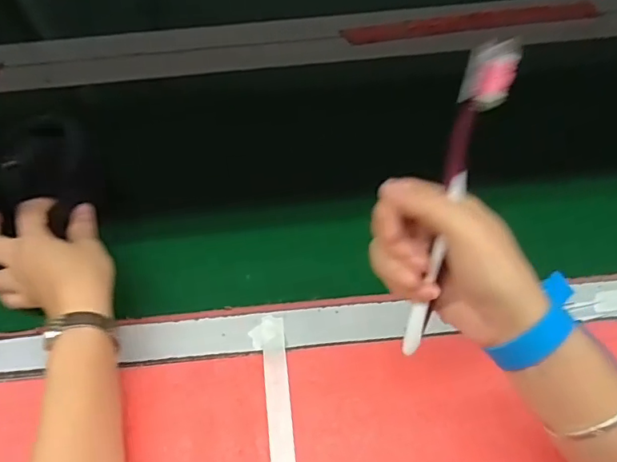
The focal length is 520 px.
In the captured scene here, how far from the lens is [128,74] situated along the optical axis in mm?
616

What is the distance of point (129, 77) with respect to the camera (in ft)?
2.009

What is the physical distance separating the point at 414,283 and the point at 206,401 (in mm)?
216

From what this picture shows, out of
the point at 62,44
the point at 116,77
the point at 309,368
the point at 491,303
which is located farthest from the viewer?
the point at 62,44

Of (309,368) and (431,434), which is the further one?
(309,368)

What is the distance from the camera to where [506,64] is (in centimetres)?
27.7

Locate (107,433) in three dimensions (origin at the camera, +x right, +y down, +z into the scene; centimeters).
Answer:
(-14.8, 15.2, 37.1)

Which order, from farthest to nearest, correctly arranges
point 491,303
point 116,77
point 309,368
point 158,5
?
point 158,5 → point 116,77 → point 309,368 → point 491,303

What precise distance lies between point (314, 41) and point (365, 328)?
373 millimetres

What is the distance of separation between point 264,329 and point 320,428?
0.104 metres

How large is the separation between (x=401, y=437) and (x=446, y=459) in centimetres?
3.8

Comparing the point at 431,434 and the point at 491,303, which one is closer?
the point at 491,303

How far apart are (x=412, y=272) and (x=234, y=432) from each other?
8.20 inches

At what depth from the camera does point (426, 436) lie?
38.3cm

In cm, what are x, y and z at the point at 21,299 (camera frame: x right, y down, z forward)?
(-24.3, 6.1, 44.7)

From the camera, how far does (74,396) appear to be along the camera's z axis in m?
0.364

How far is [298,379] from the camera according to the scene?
41.9 cm

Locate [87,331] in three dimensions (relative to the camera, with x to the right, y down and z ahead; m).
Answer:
(-0.165, 0.078, 0.389)

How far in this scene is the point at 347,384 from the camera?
1.355 ft

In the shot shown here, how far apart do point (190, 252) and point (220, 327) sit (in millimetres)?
190

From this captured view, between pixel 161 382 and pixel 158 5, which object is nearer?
pixel 161 382

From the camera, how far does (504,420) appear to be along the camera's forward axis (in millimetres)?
373

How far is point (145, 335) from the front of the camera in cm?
45.4
